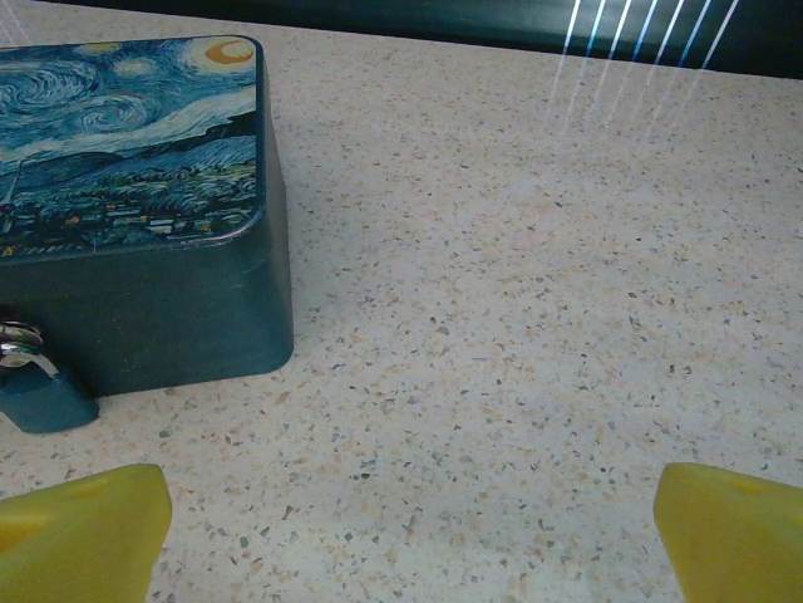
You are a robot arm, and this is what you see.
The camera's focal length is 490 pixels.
To shove the padlock toward the middle of the image, which side of it do you press on, left or right?
left
When adding a border on one side to centre the padlock, which side is left without a border, left or right?
right
If the hand sits mid-frame, which side of it, left or right, has less room to spare because of the painted tin at (138, 189)?
left
